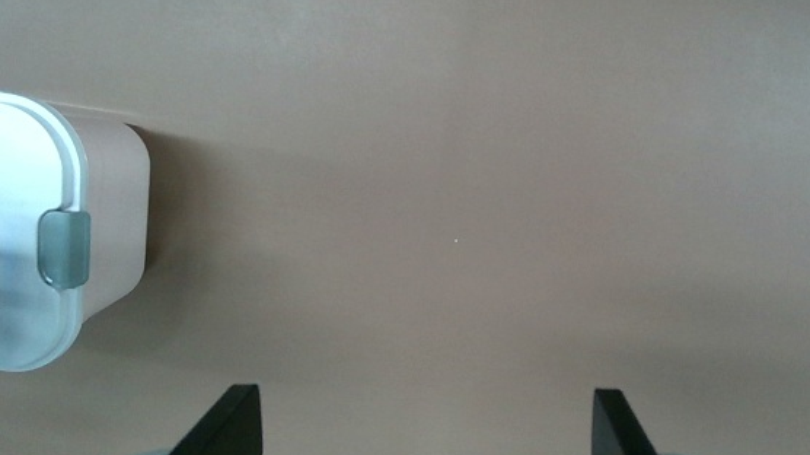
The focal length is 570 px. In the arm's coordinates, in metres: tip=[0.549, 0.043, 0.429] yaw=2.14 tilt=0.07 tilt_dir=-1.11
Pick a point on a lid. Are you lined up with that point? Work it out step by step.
Lid: pixel (44, 162)
Spot straight below the gripper: (482, 210)
Error right in the picture ≈ -0.335 m
Error up in the picture ≈ 0.062 m
Picture right, in the arm's axes = (cos(yaw), sin(yaw)) = (cos(2.14), sin(2.14)) = (-0.539, 0.842)
Picture up, in the arm's axes = (-sin(yaw), cos(yaw)) = (-0.842, -0.539)
Move = error right × picture right + error up × picture up = -0.335 × (-0.539, 0.842) + 0.062 × (-0.842, -0.539) = (0.128, -0.315) m
Goal = tip + move = (0.549, 0.043) + (0.128, -0.315) = (0.677, -0.272) m
Length of the move = √(0.128² + (-0.315)²) = 0.340 m
Lined up (within 0.02 m)? 0.340 ≥ 0.02, so no
